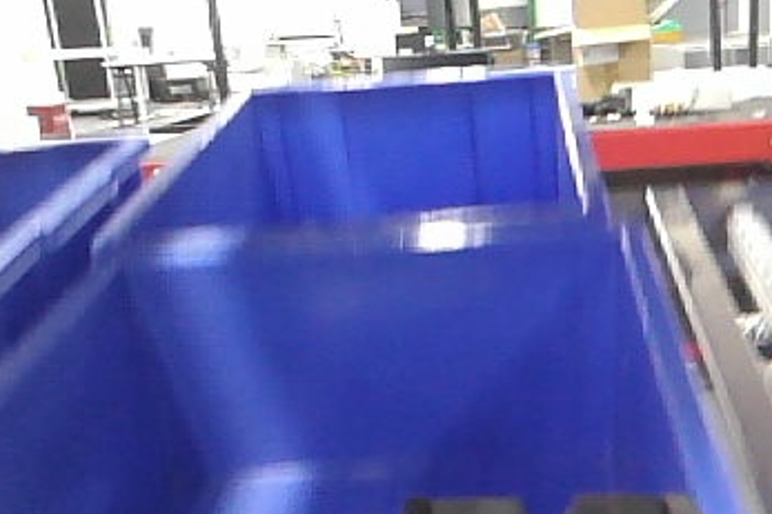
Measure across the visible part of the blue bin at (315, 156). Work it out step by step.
Real size ~ 33.8 cm
Edge pixels: (169, 166), (587, 140)
Size in pixels = sqrt((587 - 169)**2 + (166 - 140)**2) = 419 px
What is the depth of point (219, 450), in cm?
75.4
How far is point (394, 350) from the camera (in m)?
0.732
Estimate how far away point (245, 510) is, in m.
0.726
